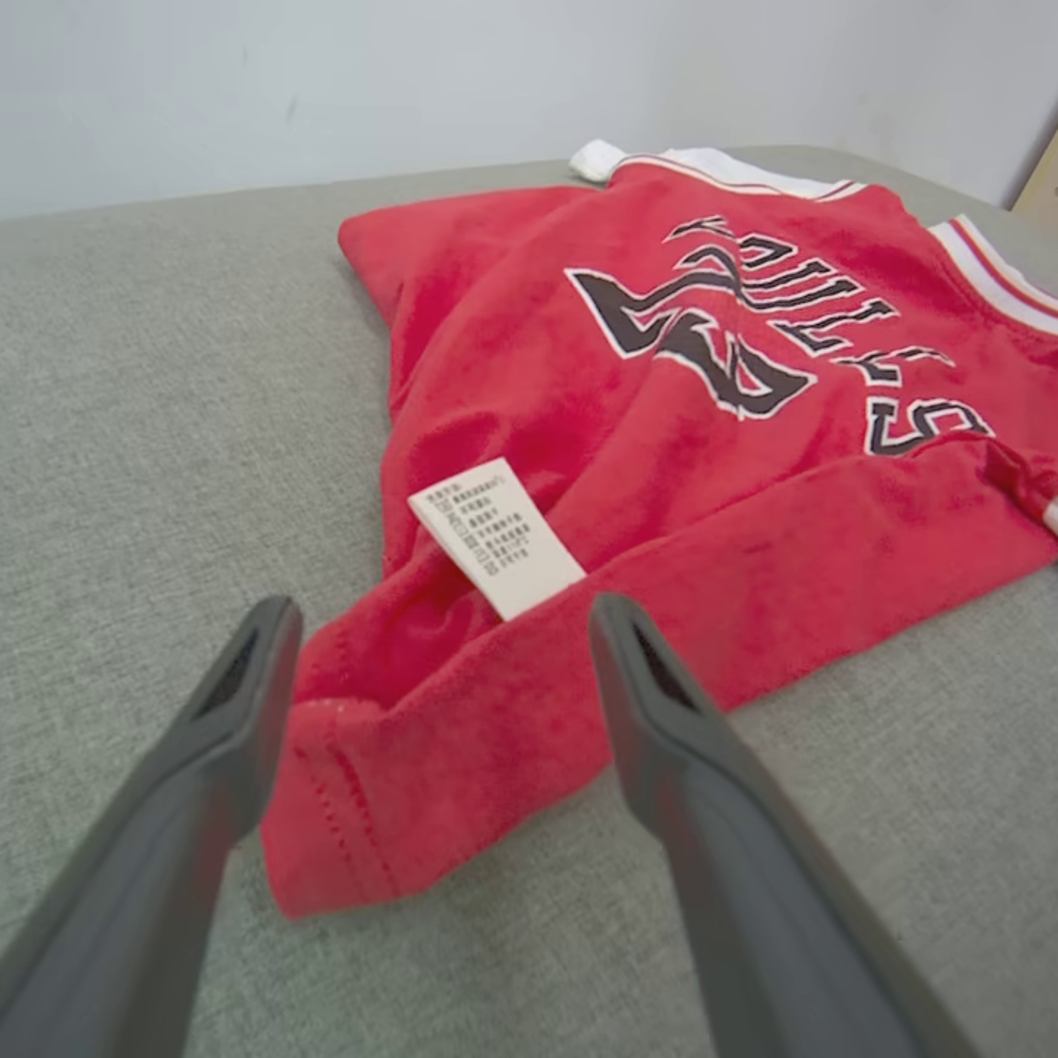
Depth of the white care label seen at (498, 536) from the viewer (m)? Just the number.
0.142
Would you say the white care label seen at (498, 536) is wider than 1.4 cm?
yes
